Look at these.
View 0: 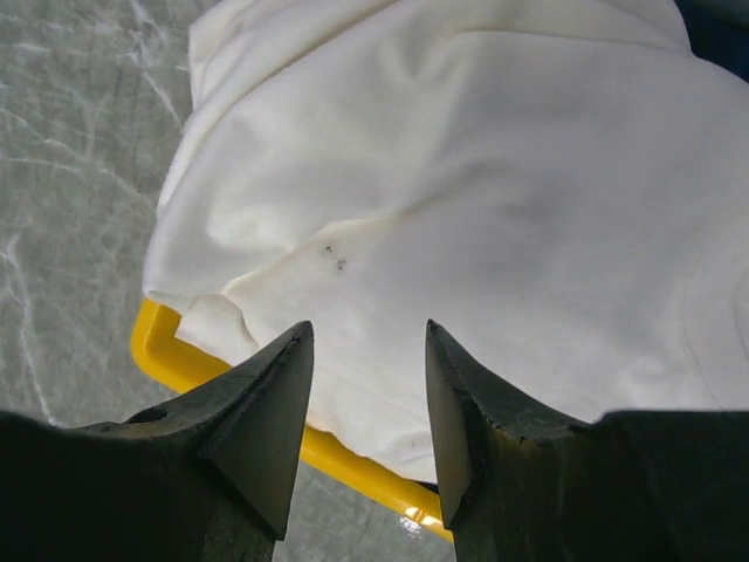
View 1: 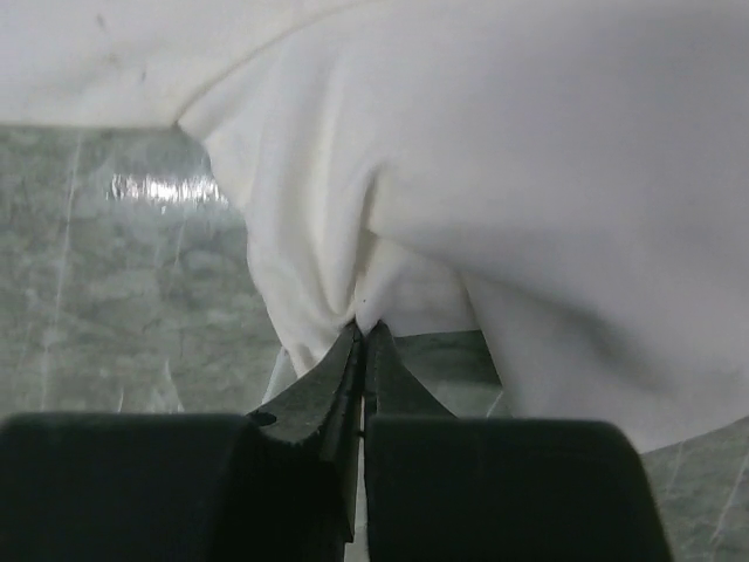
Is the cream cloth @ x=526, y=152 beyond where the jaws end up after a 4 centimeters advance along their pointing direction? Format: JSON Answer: {"answer": false}
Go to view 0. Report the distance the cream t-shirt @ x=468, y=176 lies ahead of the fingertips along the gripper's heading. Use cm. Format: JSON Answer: {"answer_cm": 6.5}
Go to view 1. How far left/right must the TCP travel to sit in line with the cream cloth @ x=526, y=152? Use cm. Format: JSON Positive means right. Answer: {"right_cm": 4.2}
